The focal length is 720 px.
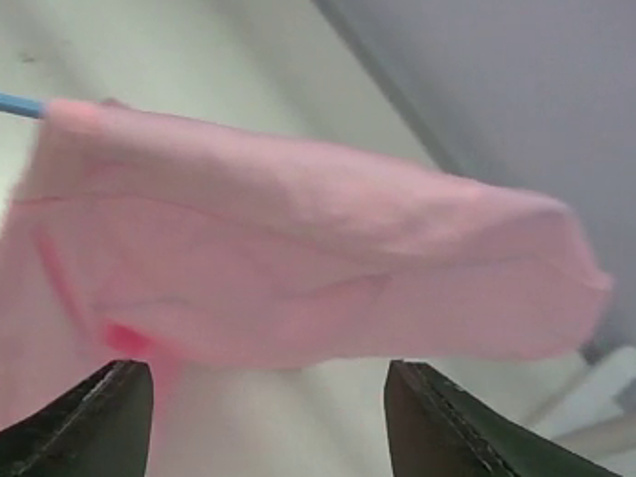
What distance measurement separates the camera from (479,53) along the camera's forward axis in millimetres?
664

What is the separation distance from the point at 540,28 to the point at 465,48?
0.253 ft

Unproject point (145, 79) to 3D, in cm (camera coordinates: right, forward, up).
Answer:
(-14.8, 61.3, 13.5)

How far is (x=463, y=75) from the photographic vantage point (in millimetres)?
687

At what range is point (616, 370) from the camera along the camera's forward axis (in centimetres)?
66.5

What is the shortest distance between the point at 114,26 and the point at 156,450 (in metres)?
0.363

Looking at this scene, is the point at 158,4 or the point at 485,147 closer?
the point at 158,4

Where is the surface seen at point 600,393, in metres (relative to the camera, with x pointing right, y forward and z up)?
(0.249, 0.648, -0.138)

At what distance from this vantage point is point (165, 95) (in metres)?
0.614

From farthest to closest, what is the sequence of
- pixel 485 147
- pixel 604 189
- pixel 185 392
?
pixel 485 147
pixel 604 189
pixel 185 392

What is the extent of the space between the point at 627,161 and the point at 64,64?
0.470 metres

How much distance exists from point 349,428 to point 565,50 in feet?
1.153

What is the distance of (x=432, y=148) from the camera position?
2.345ft

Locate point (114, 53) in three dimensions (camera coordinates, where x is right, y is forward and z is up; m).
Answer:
(-0.174, 0.611, 0.157)

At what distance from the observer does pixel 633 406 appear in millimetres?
686

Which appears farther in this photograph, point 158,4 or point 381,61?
point 381,61

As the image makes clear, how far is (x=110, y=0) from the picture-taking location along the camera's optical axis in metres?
0.631

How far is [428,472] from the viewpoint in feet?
0.361

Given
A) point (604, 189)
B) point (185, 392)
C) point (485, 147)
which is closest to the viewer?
point (185, 392)

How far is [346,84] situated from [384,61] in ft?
0.195

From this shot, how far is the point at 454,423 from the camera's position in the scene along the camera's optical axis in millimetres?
102

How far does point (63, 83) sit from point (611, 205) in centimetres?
47.4
